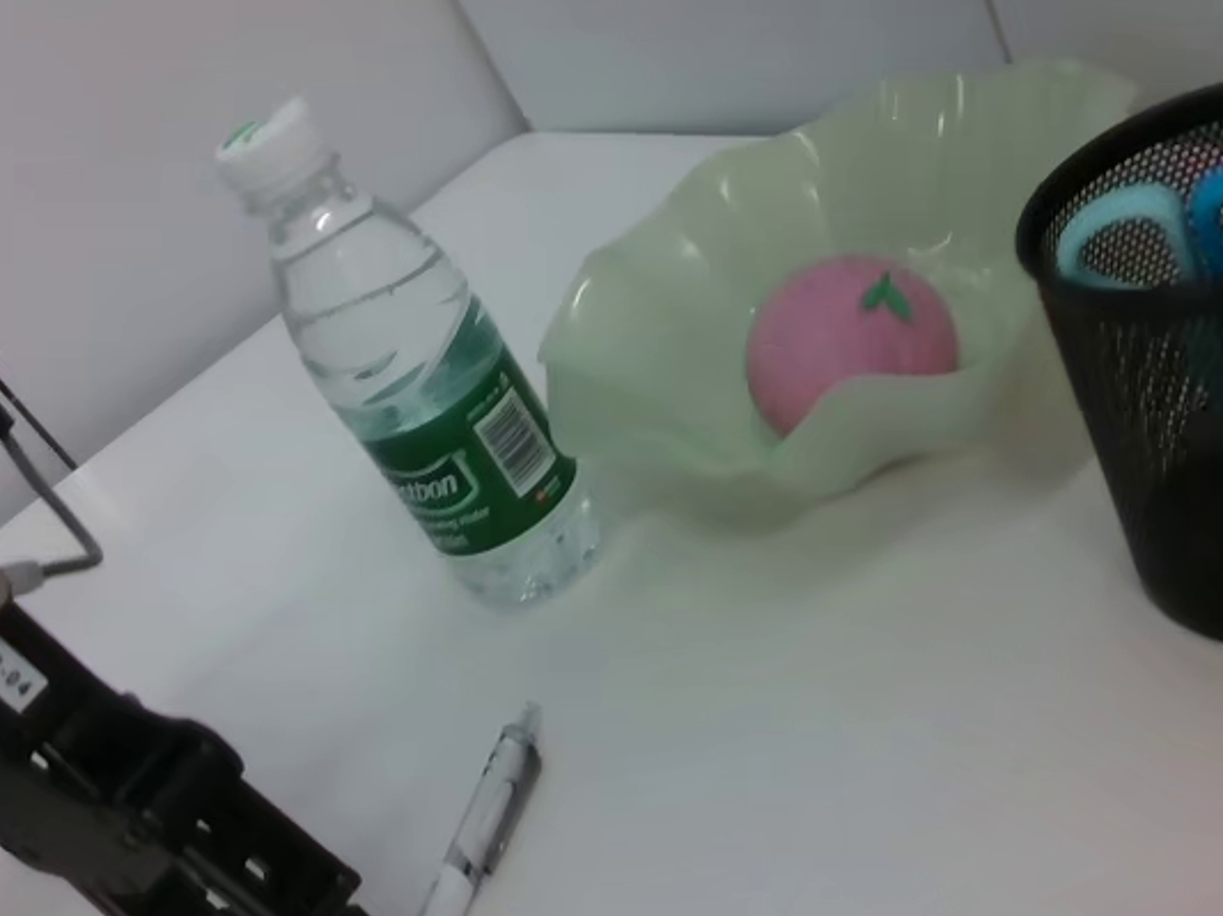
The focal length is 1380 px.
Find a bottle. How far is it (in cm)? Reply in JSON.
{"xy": [430, 407], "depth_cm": 43.7}
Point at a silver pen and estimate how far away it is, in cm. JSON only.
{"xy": [469, 832], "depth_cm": 39.6}
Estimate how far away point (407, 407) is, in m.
0.436
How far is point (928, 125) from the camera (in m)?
0.521
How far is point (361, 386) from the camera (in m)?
0.433
